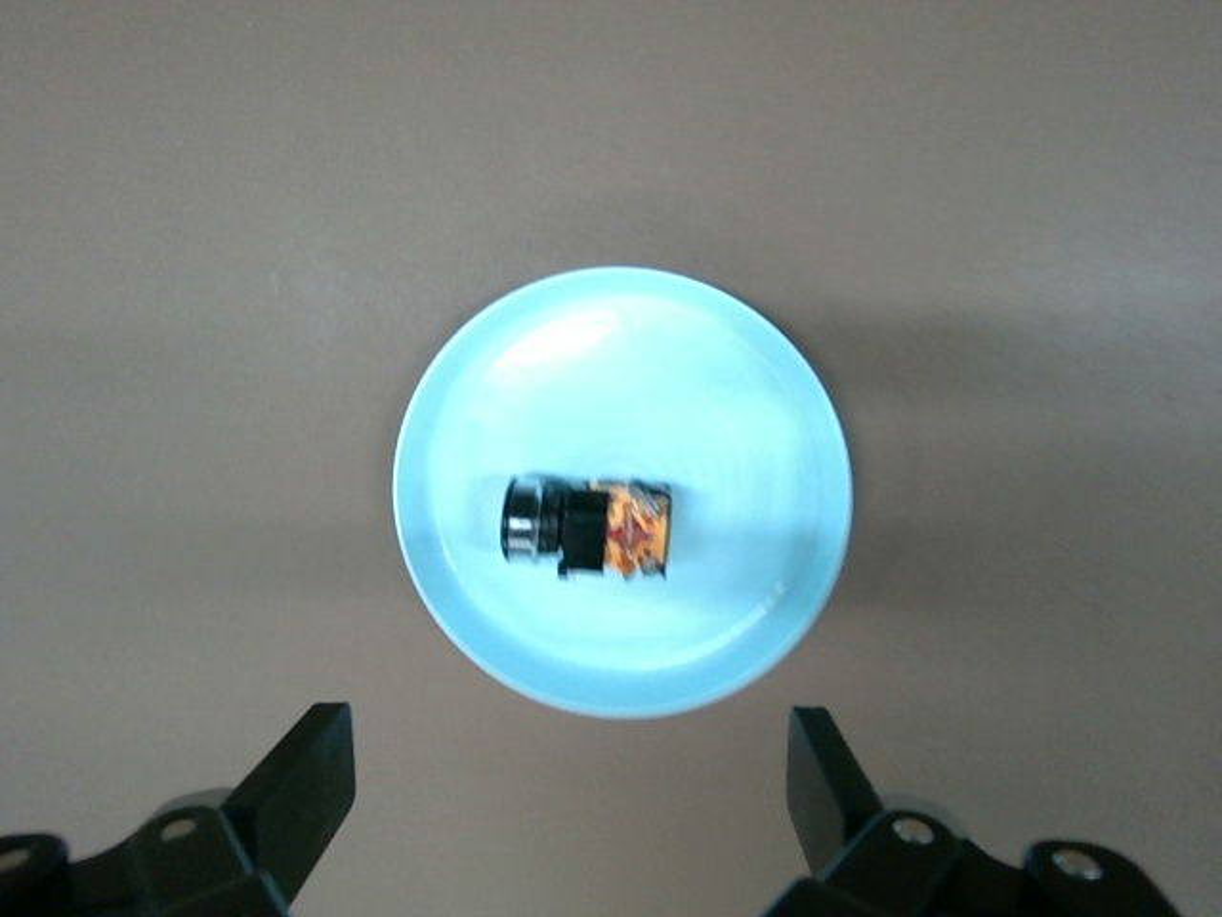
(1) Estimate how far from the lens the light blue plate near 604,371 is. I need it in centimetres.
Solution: 30.4
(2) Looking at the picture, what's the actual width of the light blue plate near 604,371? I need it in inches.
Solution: 7.3
